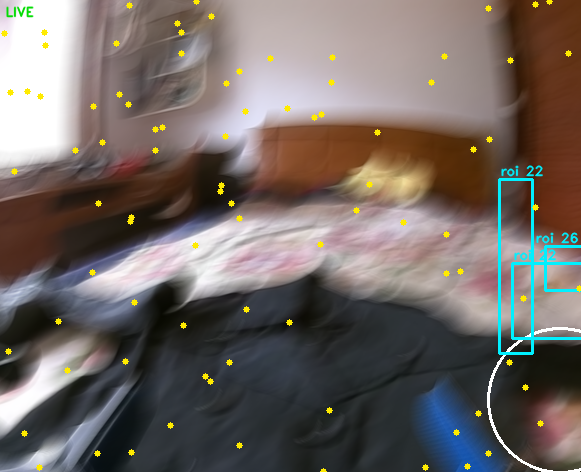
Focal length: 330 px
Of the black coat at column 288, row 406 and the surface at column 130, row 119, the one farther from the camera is the surface at column 130, row 119.
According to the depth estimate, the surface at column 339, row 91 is 188 centimeters from the camera.
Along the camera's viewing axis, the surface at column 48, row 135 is 143 centimeters out.
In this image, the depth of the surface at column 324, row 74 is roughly 188 centimeters.
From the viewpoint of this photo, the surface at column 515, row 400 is 22 centimeters away.
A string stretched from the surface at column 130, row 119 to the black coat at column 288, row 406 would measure 224 centimeters.
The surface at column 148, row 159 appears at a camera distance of 207 centimeters.
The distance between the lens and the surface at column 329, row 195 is 164 centimeters.
